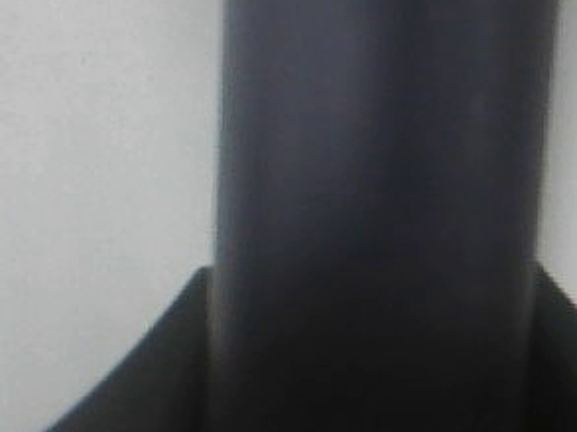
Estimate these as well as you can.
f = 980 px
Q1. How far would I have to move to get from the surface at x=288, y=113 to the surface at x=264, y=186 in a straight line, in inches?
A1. 0.3 inches

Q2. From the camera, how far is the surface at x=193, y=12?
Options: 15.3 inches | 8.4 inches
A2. 8.4 inches

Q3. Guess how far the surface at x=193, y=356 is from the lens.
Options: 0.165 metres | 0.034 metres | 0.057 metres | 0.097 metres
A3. 0.097 metres

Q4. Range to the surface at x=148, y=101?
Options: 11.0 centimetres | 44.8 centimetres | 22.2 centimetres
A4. 22.2 centimetres

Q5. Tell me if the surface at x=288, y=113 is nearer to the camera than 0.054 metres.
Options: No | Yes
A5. No

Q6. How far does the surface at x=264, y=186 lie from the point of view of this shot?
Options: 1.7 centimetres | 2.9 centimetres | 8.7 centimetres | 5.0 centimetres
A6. 8.7 centimetres

